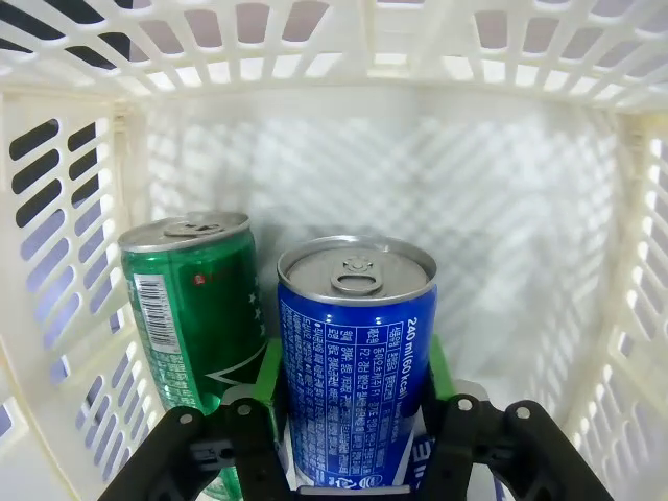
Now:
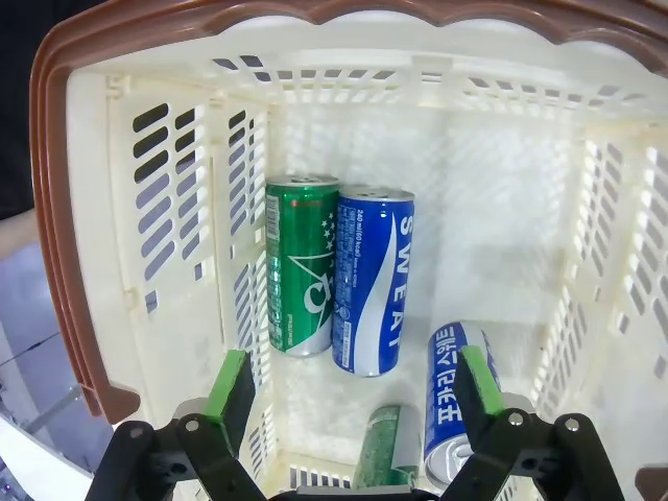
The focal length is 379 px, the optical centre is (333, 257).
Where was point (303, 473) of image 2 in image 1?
out of view
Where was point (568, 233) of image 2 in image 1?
[615, 284]
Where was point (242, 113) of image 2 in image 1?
[48, 125]
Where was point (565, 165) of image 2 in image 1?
[611, 177]
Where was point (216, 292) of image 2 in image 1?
[42, 445]
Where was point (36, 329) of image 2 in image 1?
out of view
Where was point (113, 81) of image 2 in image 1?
out of view
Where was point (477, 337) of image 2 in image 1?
hidden
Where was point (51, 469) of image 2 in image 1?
out of view
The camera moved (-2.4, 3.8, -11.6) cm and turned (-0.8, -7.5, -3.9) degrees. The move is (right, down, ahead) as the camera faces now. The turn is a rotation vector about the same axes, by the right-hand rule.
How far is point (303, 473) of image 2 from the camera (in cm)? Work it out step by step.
Same point in image 1: out of view, so can't triangulate
Depth by eye ≈ 35.5 cm
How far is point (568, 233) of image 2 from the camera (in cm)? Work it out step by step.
Same point in image 1: (615, 284)
Lens distortion: too large to triangulate
Depth by eye ≈ 24.6 cm
